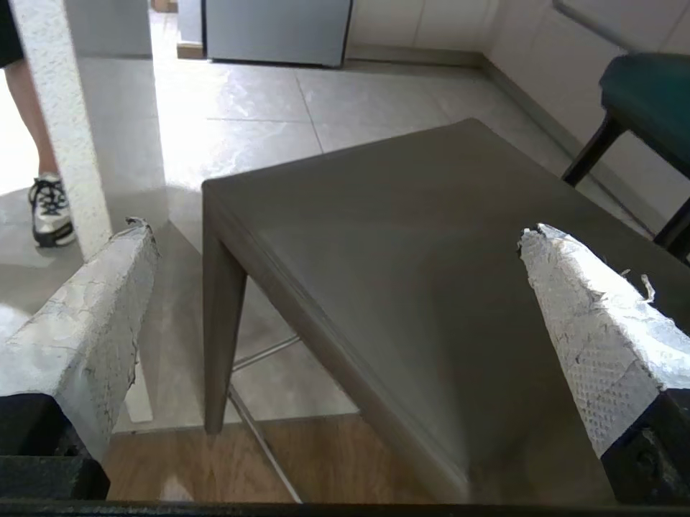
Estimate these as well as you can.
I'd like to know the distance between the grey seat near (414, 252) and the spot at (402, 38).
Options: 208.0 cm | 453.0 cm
208.0 cm
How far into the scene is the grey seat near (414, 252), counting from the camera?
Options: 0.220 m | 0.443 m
0.443 m
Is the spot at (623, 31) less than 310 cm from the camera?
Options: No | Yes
Yes
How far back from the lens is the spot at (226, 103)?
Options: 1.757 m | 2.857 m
1.757 m
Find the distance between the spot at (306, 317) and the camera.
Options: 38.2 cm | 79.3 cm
38.2 cm
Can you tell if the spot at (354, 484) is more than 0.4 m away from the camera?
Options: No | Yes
Yes
